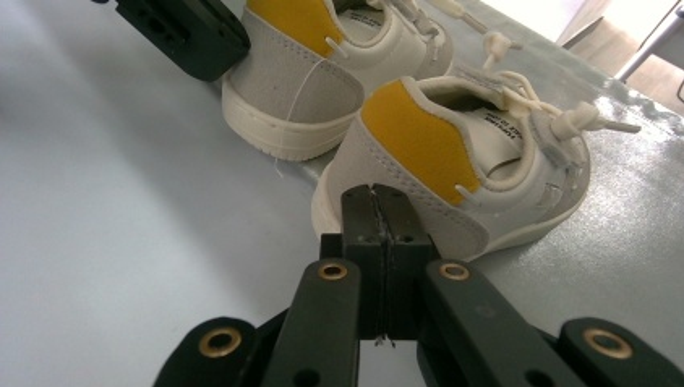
measured depth of the point at [462, 217] ... 9.8 cm
measured depth of the point at [256, 204] ... 16.2 cm
which farther the point at [18, 55] or the point at [20, 348] ... The point at [18, 55]
